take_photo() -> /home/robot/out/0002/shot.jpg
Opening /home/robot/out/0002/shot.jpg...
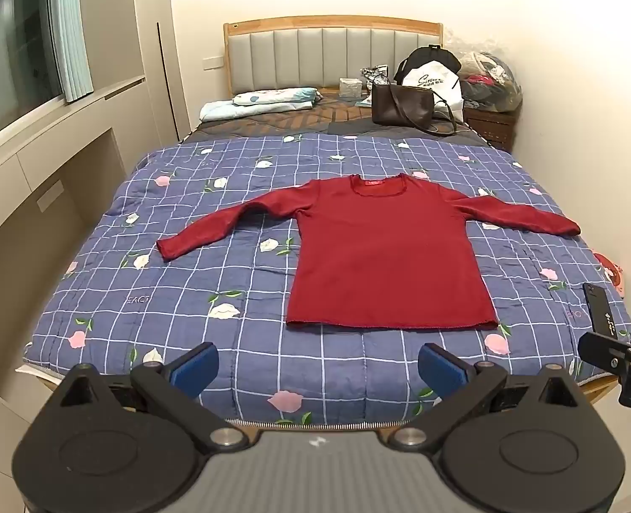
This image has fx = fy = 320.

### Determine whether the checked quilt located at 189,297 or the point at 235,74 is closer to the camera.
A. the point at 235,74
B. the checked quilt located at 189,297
B. the checked quilt located at 189,297

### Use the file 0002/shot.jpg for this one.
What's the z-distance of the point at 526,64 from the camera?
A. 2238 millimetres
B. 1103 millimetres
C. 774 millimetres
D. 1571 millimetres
D. 1571 millimetres

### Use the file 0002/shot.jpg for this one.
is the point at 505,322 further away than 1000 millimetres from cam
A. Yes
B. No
B. No

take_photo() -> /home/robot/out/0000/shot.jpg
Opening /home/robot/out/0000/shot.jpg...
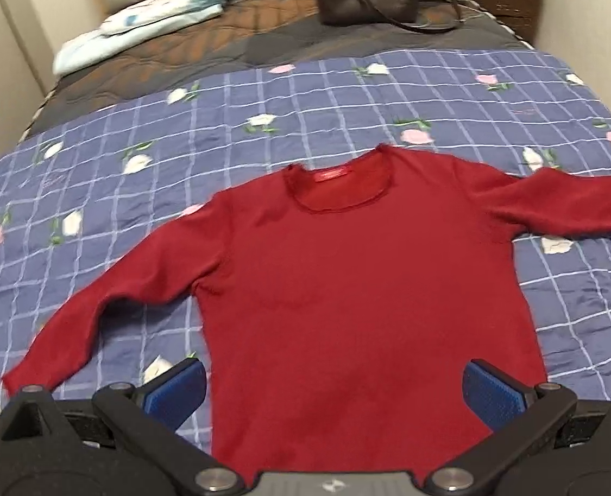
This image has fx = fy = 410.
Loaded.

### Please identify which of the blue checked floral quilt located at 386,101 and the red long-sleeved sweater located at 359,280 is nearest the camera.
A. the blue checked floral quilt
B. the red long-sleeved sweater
B. the red long-sleeved sweater

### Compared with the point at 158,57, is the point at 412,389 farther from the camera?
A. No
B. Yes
A. No

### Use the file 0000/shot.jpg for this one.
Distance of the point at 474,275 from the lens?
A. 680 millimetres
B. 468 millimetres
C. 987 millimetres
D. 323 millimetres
B. 468 millimetres

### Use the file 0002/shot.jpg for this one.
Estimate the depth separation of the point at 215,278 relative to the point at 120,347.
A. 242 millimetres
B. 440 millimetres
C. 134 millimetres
C. 134 millimetres

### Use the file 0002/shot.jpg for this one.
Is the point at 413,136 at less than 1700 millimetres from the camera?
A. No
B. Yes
B. Yes

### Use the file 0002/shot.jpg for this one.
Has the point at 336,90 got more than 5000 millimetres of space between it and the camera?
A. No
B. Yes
A. No

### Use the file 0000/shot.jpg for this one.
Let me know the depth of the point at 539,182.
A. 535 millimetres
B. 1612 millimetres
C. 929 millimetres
A. 535 millimetres

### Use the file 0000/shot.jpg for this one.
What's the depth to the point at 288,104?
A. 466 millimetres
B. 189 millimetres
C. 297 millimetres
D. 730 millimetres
D. 730 millimetres

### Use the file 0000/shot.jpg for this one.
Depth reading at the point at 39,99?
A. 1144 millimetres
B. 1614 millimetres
B. 1614 millimetres

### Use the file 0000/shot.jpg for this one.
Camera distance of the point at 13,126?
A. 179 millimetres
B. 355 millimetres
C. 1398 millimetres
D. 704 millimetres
C. 1398 millimetres

